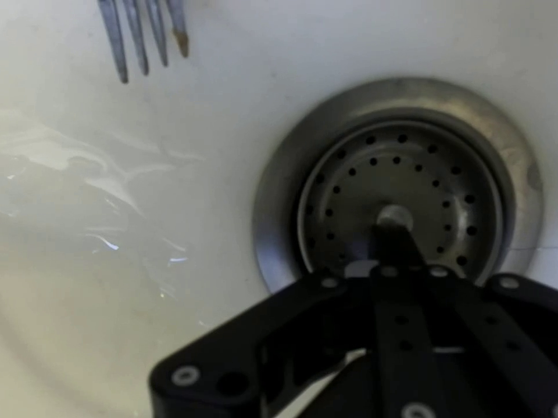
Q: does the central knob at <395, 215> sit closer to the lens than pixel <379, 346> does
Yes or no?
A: no
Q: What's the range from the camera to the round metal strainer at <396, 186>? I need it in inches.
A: 6.3 in or so.
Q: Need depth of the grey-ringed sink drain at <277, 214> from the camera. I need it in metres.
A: Somewhere near 0.161 m.
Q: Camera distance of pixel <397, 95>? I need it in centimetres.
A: Looks like 14.7 cm.
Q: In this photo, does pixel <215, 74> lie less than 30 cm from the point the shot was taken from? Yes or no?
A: yes
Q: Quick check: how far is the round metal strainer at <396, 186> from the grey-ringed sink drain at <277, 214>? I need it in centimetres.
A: I'd say 4.7 cm.
